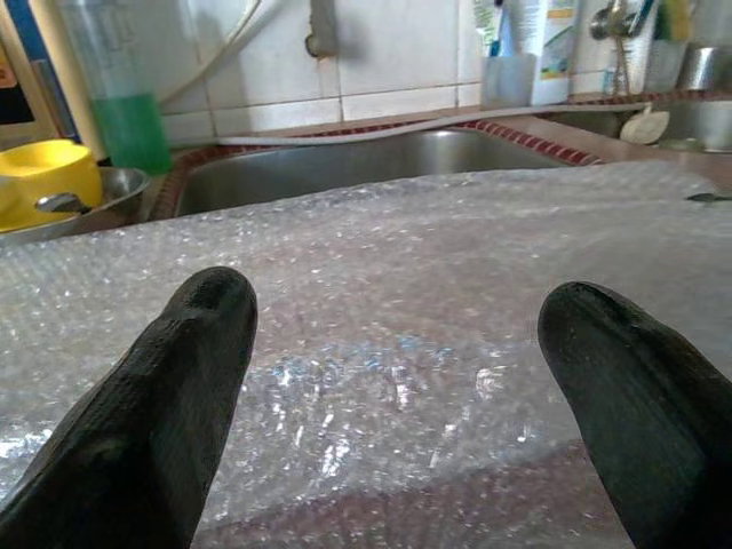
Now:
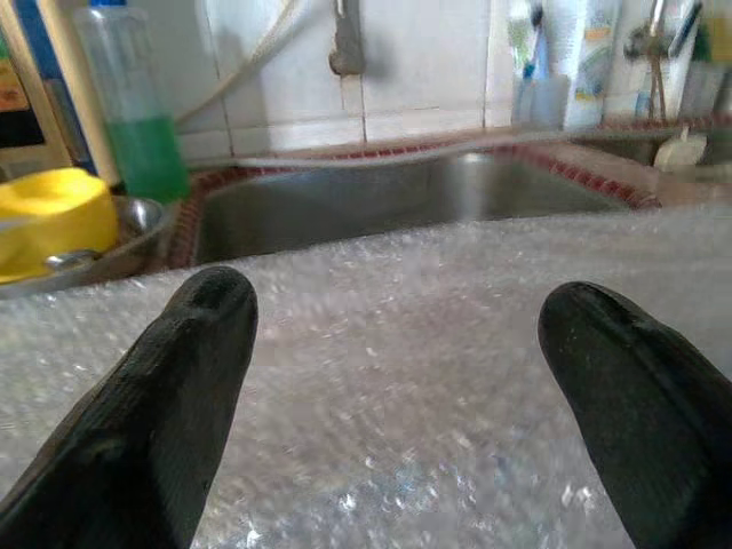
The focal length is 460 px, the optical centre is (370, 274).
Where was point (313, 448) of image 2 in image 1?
[261, 338]
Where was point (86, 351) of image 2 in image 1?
[75, 283]
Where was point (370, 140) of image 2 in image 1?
[347, 119]
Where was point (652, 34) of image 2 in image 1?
[615, 14]
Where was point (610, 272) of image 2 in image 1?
[535, 211]
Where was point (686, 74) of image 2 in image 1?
[649, 52]
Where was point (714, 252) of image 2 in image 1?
[632, 195]
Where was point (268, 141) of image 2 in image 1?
[248, 121]
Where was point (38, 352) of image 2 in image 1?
[32, 285]
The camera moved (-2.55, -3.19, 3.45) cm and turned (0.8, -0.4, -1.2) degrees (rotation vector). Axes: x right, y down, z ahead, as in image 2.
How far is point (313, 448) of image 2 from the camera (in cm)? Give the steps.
Same point in image 1: (261, 338)
Lens distortion: small
Corrected for the turn = (261, 338) rotated by (-0.8, 0.4, 1.2) degrees = (263, 342)
Disparity in y = 342 − 448 = -106 px
Pixels from centre = 342 − 274 = 68 px
Depth = (focal length × move down − pixels from centre × move ahead) ÷ disparity = (460 × (-3.19) − 68 × 3.45) ÷ (-106) = (-1467.4 − 234.6) ÷ (-106) = -1702 ÷ (-106) = 16.1 cm
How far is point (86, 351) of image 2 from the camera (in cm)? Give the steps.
Same point in image 1: (75, 283)
Lens distortion: small
Corrected for the turn = (75, 283) rotated by (-0.8, 0.4, 1.2) degrees = (79, 283)
Disparity in y = 283 − 351 = -68 px
Pixels from centre = 283 − 274 = 9 px
Depth = (focal length × move down − pixels from centre × move ahead) ÷ disparity = (460 × (-3.19) − 9 × 3.45) ÷ (-68) = (-1467.4 − 31.05) ÷ (-68) = -1498.45 ÷ (-68) = 22.0 cm
